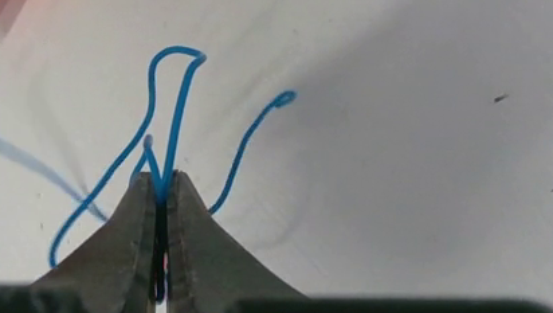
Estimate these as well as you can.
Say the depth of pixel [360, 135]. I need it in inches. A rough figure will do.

8 in

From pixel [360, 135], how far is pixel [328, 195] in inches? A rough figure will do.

1 in

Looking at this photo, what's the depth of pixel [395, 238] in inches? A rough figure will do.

9 in

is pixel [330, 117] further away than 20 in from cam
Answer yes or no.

no

